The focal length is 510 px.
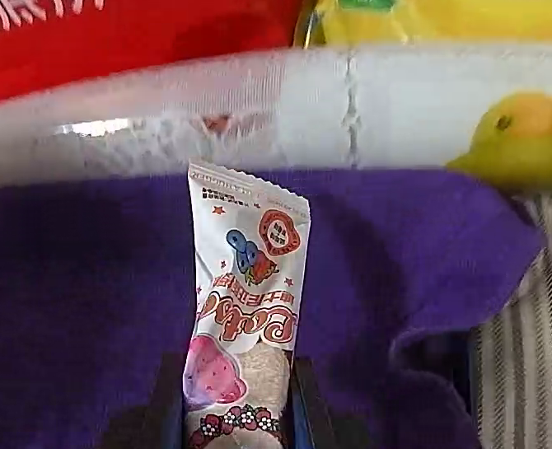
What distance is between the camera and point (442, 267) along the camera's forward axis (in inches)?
5.60

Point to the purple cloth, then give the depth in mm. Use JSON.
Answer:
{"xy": [30, 307], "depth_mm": 201}

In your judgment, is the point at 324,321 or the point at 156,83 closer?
the point at 324,321

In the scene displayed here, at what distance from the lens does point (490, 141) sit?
0.155m

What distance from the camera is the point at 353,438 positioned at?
0.285 ft

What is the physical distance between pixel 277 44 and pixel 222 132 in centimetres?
6.2

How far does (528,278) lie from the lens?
0.177 metres

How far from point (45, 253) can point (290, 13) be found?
0.151 meters

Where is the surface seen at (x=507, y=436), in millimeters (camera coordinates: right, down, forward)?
(79, 70, 148)

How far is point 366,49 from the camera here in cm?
16.7

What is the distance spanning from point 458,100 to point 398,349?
8.1 cm

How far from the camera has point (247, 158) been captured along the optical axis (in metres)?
0.174

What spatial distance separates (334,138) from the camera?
16.6 cm

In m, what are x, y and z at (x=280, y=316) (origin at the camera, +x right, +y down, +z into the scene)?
(0.001, 0.021, 0.117)

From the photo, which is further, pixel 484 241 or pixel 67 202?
pixel 67 202

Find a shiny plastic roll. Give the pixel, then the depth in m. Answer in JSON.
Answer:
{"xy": [393, 118], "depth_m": 0.160}

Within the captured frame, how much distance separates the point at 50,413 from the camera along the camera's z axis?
0.567 ft

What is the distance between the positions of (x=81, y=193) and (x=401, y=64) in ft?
0.424

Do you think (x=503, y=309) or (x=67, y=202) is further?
(x=67, y=202)
